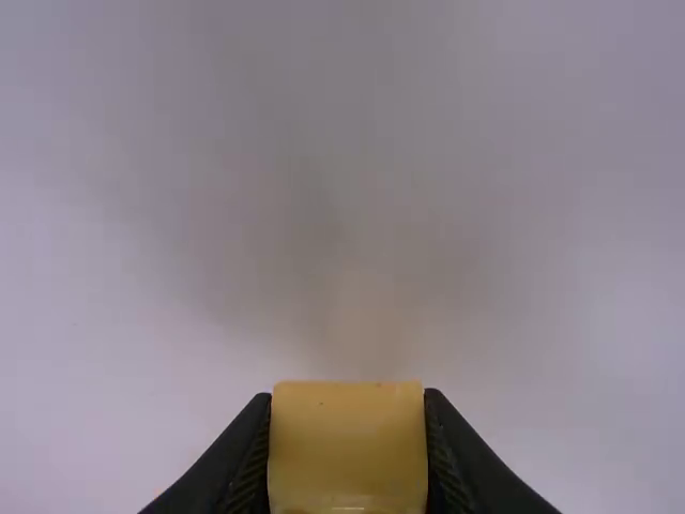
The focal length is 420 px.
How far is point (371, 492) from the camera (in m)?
0.079
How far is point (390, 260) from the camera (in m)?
0.113
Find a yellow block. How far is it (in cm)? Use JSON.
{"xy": [346, 441], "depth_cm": 8.1}
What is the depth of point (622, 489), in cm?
15.2
